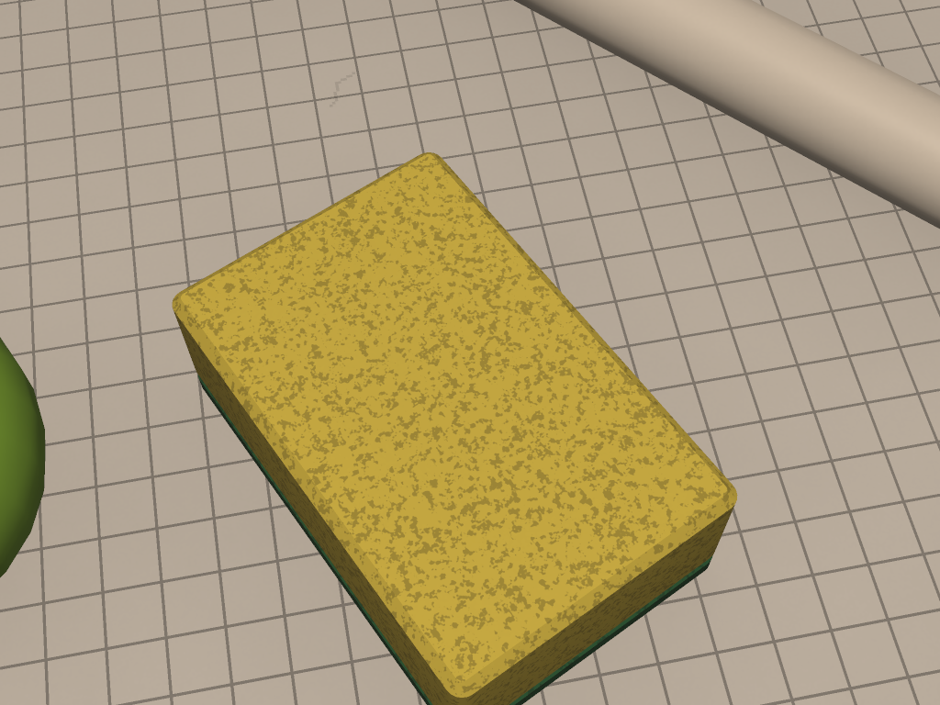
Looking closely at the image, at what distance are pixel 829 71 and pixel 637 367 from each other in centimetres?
7.6

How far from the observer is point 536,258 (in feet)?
0.973

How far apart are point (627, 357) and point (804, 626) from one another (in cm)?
6.5

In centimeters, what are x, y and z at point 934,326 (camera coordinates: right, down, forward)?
(9.8, -0.6, 28.8)

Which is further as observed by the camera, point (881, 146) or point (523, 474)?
point (881, 146)

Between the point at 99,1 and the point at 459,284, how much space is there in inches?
5.54

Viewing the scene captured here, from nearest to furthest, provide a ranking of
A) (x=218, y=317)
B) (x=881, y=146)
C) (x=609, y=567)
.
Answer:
(x=609, y=567) → (x=218, y=317) → (x=881, y=146)

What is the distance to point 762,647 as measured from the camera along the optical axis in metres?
0.254

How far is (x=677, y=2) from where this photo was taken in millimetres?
300

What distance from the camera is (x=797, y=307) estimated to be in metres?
0.290

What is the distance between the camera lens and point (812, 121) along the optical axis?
29.1cm

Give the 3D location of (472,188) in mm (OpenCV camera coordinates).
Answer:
(1, -37, 306)

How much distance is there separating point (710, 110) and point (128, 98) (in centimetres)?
13.6

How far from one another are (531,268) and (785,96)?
0.078 metres

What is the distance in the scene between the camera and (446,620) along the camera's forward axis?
0.221 metres

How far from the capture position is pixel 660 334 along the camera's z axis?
0.941 ft

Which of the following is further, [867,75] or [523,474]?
[867,75]

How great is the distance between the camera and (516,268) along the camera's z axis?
10.03 inches

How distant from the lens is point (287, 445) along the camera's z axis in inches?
9.33

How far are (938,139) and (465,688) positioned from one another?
0.500 ft

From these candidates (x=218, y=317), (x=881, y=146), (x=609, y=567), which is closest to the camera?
(x=609, y=567)

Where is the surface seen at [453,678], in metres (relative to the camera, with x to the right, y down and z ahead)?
(-0.003, 0.052, 0.217)

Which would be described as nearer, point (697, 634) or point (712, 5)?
point (697, 634)
